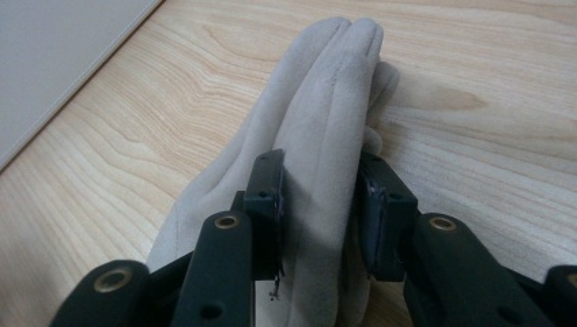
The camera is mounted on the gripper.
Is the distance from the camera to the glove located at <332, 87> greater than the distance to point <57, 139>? No.
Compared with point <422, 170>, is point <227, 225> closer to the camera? Yes.
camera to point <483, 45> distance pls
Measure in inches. Approx. 5.2 in.
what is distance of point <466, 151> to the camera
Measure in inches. Approx. 4.5 in.
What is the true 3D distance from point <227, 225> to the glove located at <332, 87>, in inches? Approx. 1.9 in.
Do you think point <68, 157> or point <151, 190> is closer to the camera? Point <151, 190>.
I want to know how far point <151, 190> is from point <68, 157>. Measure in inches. Approx. 3.5 in.
